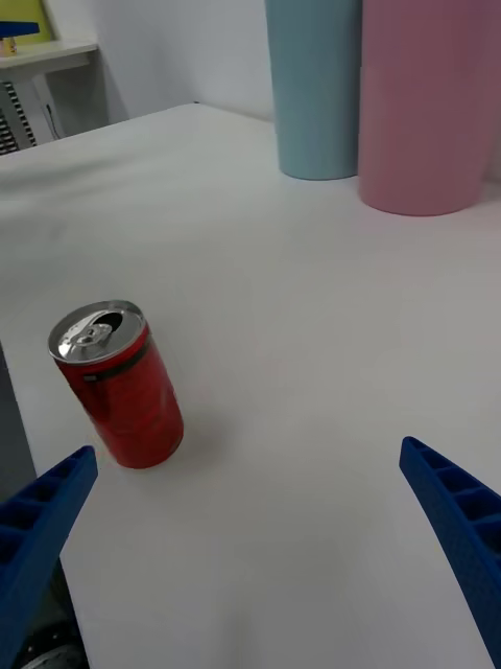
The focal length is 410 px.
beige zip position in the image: Not in view.
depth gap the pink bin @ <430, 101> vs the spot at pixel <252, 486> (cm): 15.4
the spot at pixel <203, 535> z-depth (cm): 22.9
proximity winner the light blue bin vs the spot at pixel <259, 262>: spot at pixel <259, 262>
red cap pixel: Can't see any red cap.
